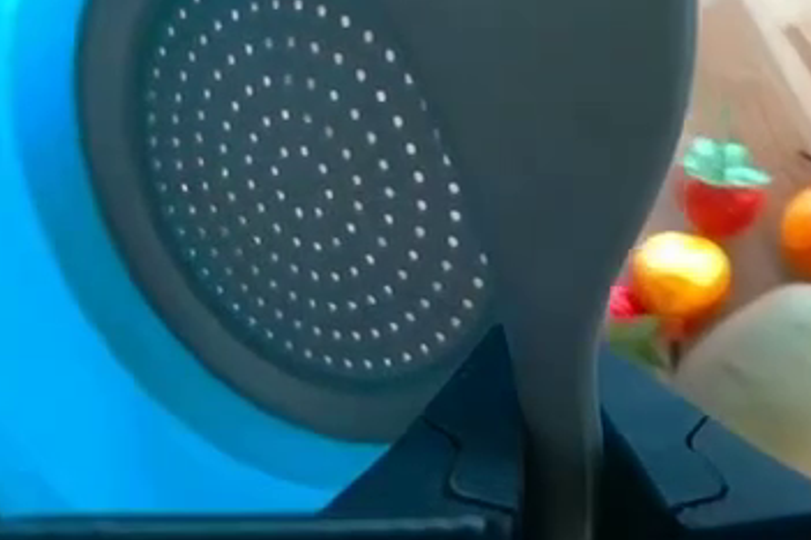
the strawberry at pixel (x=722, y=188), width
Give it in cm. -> The strawberry at pixel (x=722, y=188) measures 3 centimetres across.
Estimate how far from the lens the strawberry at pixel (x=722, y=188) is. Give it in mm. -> Along the camera's viewing axis, the strawberry at pixel (x=722, y=188) is 240 millimetres out.
